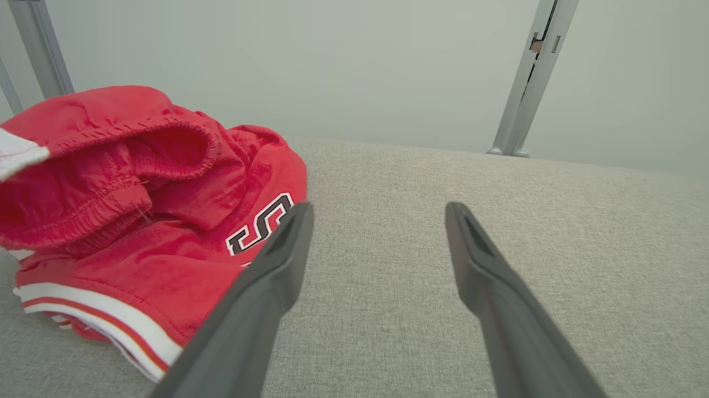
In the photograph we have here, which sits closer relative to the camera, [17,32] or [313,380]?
[313,380]

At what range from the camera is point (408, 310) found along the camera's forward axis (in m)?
0.230

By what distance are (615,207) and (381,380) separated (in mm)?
338

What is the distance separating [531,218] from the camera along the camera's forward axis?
0.324m

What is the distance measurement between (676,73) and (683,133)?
0.167 m

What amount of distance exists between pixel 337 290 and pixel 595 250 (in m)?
0.238

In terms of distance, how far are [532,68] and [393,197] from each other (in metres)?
0.565

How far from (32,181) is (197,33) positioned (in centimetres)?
61.8

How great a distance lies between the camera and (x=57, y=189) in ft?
0.573

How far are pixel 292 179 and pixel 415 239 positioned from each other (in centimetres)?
12.2

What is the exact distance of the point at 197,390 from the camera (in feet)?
0.185

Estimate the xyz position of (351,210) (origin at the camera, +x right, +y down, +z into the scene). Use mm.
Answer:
(-2, 11, 316)

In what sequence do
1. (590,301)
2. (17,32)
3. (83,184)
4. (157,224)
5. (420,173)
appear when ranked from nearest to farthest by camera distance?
(83,184) < (157,224) < (590,301) < (420,173) < (17,32)

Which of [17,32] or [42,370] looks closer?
[42,370]

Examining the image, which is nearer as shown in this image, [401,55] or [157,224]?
[157,224]

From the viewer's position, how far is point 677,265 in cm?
28.1

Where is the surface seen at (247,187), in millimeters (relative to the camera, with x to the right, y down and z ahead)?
(-92, -10, 291)

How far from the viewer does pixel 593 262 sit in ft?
0.908

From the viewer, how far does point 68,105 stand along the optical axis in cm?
19.0

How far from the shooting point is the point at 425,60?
684 mm

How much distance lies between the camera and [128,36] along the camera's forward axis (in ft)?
2.208

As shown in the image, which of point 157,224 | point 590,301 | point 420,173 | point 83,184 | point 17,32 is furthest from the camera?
point 17,32

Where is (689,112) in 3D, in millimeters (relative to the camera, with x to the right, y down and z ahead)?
(795, -207, 718)
